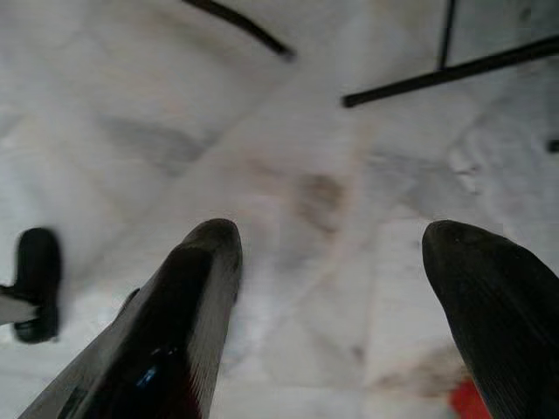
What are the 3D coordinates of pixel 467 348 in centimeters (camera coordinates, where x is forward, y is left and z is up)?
(7.8, -4.2, -3.2)

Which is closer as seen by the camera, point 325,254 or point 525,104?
point 325,254

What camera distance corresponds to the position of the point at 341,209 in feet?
2.104

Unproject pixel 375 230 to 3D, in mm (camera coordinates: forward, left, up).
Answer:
(646, -173, -42)

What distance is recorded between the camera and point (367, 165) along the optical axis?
0.651 meters

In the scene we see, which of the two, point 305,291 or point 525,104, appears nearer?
point 305,291

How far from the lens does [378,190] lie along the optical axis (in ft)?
2.124

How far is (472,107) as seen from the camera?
29.66 inches

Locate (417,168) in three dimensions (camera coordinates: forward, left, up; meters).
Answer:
(0.666, -0.258, 0.073)

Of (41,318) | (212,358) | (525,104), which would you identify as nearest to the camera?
(212,358)

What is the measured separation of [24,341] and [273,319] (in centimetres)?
41.4

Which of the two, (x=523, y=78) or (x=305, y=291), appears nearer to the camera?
(x=305, y=291)

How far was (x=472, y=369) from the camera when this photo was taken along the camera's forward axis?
0.078 m

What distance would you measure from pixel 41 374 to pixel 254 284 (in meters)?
0.399

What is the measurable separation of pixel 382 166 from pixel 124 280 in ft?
1.652

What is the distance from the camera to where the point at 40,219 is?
24.37 inches

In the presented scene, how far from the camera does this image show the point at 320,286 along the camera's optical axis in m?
0.642

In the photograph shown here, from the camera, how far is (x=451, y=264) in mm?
83

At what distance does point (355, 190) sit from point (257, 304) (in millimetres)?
271

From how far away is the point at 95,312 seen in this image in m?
0.611

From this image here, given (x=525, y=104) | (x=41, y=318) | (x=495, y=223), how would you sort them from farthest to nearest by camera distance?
(x=525, y=104) > (x=495, y=223) > (x=41, y=318)

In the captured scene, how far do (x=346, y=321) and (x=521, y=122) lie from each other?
593mm

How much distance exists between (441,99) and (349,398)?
0.618 meters
